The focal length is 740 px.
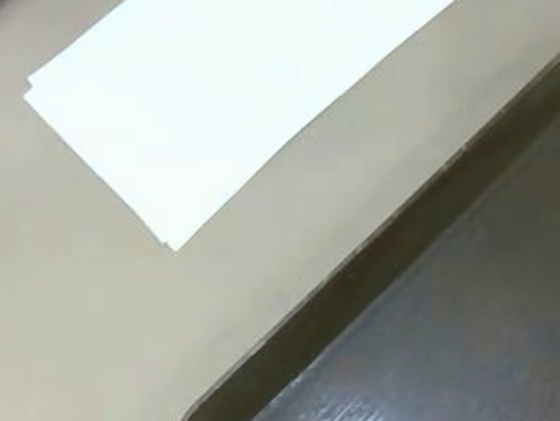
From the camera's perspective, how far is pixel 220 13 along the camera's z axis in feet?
1.789

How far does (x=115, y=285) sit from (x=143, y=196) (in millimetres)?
64

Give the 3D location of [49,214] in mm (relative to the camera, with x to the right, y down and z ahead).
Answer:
(-161, 3, 498)

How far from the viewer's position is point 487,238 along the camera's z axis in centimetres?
39.8

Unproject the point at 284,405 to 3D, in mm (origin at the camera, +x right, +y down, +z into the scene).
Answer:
(1, 105, 386)

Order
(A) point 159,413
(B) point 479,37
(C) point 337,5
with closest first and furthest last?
(A) point 159,413 < (B) point 479,37 < (C) point 337,5

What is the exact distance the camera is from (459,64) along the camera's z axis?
0.467m

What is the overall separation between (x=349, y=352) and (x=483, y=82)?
196mm

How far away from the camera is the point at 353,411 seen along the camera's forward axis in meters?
0.374

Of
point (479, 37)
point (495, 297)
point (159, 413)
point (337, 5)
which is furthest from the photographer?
point (337, 5)

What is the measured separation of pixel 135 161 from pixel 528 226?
0.263m

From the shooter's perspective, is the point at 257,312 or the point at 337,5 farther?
the point at 337,5

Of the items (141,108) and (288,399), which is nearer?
(288,399)

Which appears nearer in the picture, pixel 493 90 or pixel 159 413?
pixel 159 413

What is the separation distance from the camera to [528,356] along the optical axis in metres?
0.361

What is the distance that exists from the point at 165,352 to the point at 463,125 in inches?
8.96

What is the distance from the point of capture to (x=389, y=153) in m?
0.449

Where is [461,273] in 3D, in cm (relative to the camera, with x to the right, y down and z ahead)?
(9.9, 3.5, 39.3)

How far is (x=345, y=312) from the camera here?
393 mm

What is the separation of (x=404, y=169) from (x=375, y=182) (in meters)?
0.019

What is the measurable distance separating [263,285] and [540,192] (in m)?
0.170

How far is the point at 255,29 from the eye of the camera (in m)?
0.528

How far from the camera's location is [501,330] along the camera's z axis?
1.220 feet
